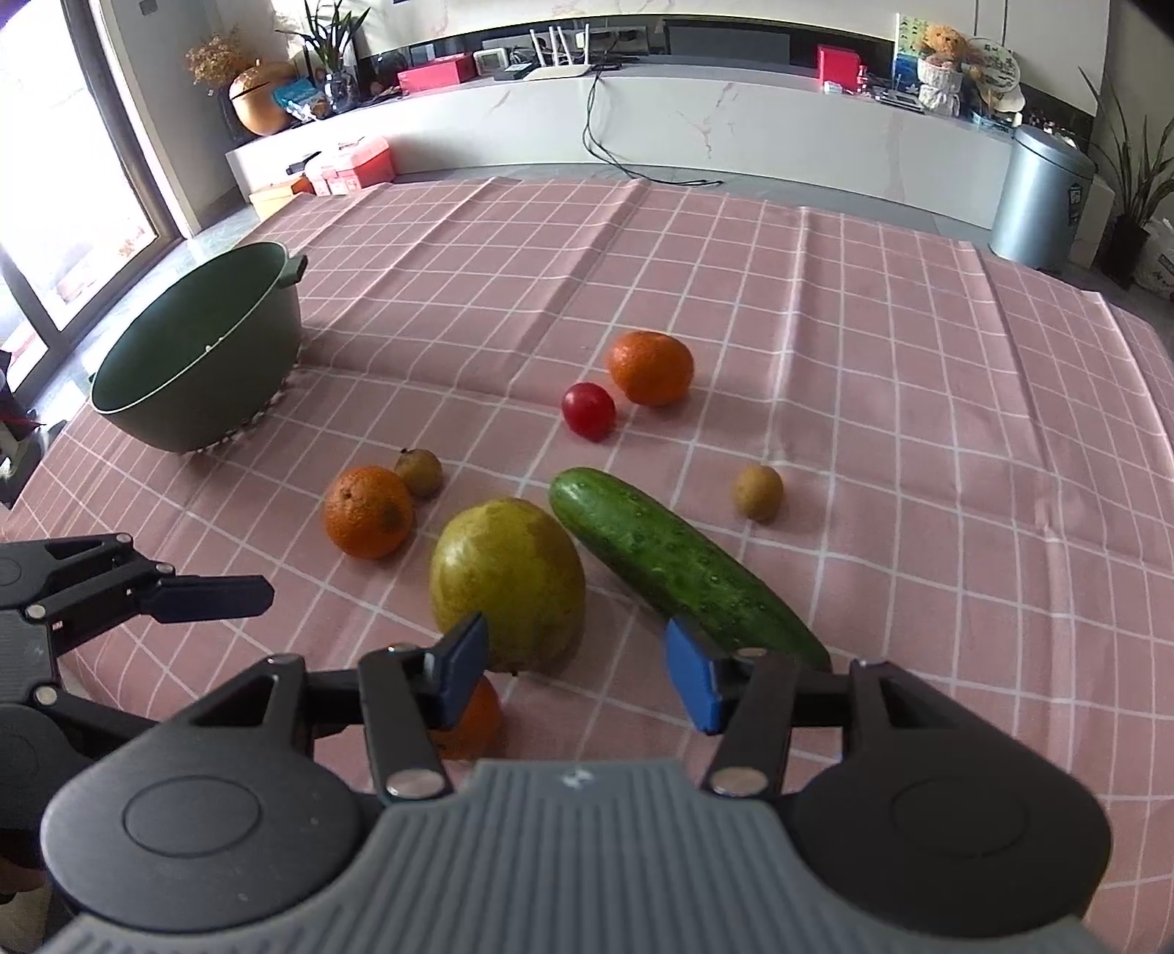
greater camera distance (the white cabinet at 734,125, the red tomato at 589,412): white cabinet
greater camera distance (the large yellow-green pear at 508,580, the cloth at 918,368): cloth
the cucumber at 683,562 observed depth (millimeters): 211
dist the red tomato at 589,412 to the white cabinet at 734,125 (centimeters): 148.5
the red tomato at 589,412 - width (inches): 1.3
